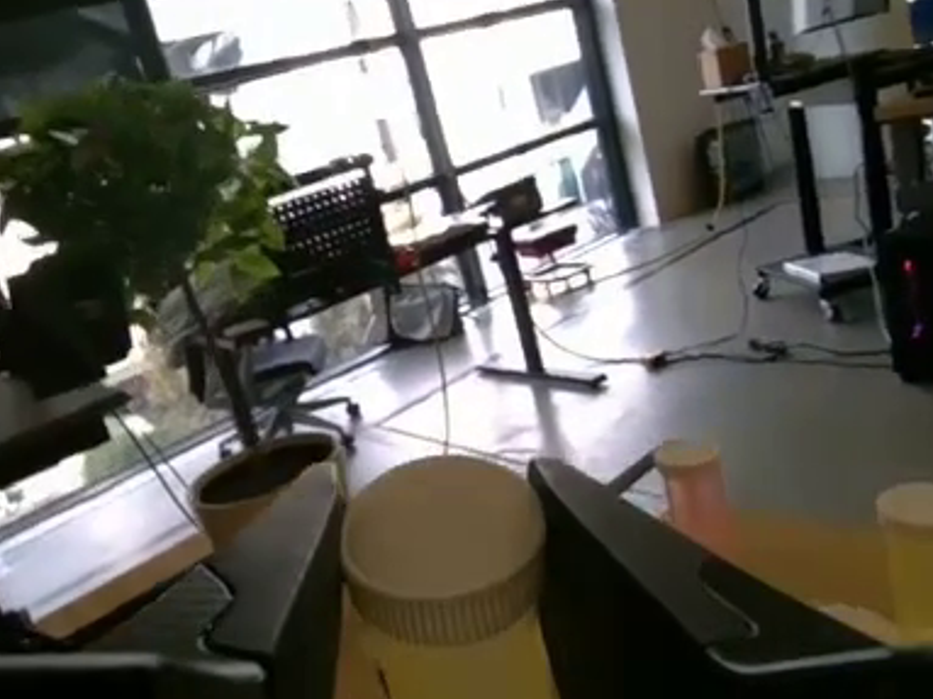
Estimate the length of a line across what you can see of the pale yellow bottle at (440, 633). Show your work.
Actual size ≈ 2.0 cm
Endpoints: (367, 643), (536, 621)
Size in the image = √((536 − 367)² + (643 − 621)²) = 170 px
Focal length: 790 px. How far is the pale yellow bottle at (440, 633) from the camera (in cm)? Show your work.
Depth = focal length × actual size ÷ size in the image = 790 × 2.0 ÷ 170 = 9.3 cm
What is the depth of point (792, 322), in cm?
319.7
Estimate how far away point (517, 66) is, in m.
4.90
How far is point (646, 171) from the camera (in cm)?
511.5
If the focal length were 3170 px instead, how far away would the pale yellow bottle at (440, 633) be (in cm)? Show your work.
Depth = focal length × actual size ÷ size in the image = 3170 × 2.0 ÷ 170 = 37.3 cm
